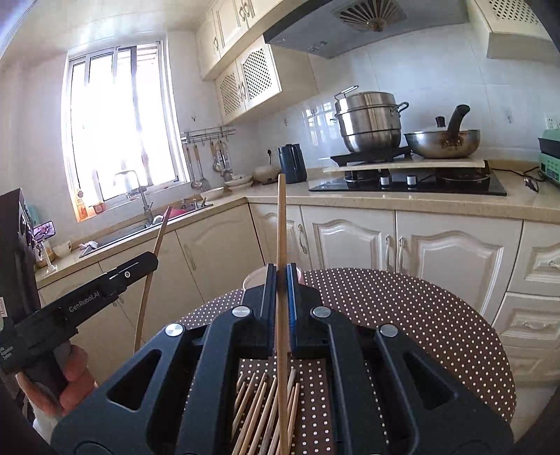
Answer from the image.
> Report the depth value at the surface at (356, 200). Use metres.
0.67 m
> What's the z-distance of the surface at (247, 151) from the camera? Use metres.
1.80 m
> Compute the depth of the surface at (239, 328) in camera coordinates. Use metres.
0.07 m
